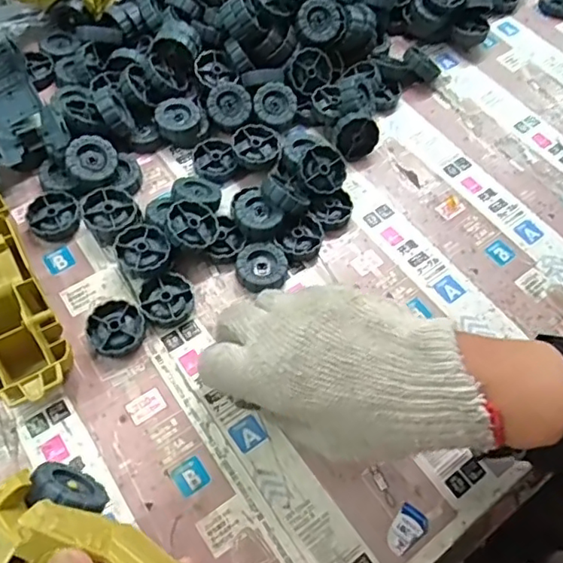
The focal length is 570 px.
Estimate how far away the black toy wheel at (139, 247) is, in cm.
41.5
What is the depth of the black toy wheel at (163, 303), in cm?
40.8
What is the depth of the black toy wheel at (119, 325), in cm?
39.4
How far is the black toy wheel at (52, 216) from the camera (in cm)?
43.6
